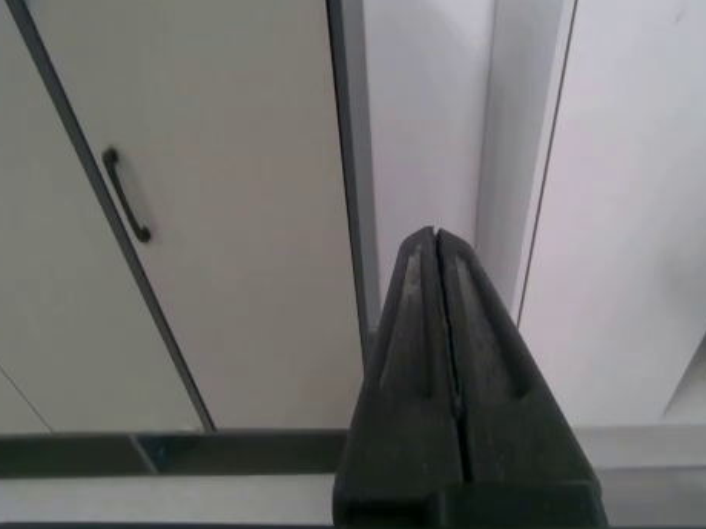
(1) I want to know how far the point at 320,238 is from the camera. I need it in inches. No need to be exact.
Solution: 19 in
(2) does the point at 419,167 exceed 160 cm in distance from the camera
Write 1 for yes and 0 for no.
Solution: 0
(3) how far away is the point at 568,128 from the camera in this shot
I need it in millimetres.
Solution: 390 mm
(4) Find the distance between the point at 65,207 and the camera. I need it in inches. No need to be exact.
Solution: 19 in
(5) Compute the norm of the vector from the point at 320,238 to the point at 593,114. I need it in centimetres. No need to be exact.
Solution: 25 cm
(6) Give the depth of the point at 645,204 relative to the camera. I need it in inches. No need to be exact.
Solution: 17 in
